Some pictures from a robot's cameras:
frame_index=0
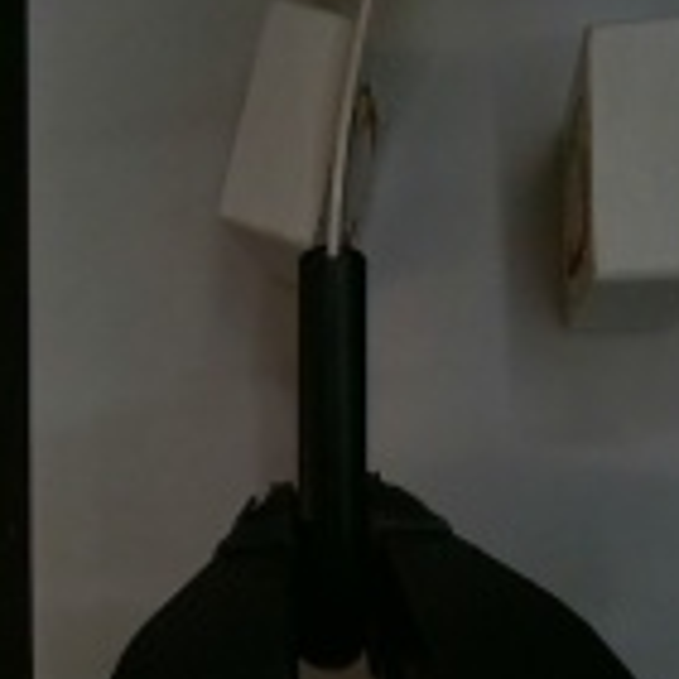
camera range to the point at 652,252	15 centimetres.
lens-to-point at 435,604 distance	9 centimetres.
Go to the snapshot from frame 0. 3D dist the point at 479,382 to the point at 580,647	10 centimetres.
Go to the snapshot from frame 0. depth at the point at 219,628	9 centimetres.
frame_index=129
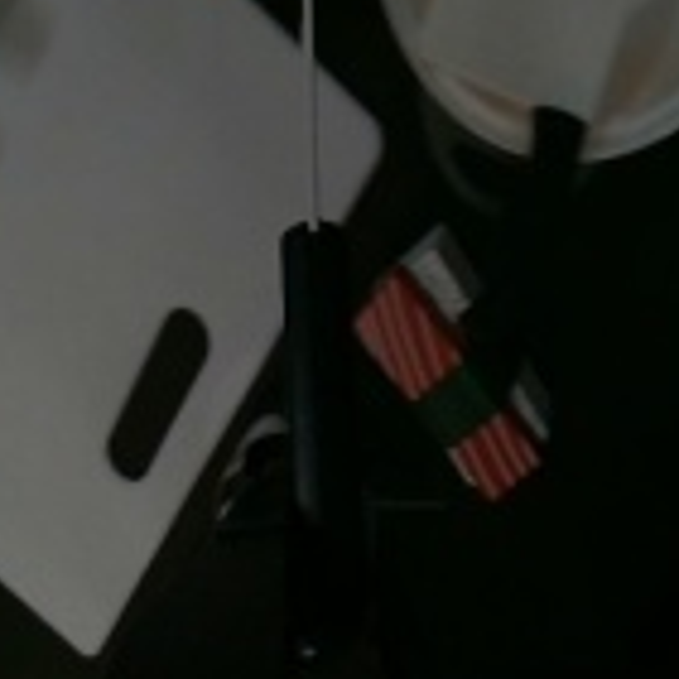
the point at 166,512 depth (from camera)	35 centimetres.
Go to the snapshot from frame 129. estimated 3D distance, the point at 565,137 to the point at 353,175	9 centimetres.
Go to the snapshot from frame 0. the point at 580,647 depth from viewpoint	8 centimetres.
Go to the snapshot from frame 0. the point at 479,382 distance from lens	18 centimetres.
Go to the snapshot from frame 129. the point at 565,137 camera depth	22 centimetres.
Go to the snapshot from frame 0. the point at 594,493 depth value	18 centimetres.
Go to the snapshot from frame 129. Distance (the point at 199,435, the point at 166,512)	4 centimetres.
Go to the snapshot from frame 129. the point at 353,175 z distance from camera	29 centimetres.
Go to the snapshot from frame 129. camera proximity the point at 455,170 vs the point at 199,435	The point at 455,170.
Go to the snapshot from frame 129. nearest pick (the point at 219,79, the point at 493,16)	The point at 493,16.
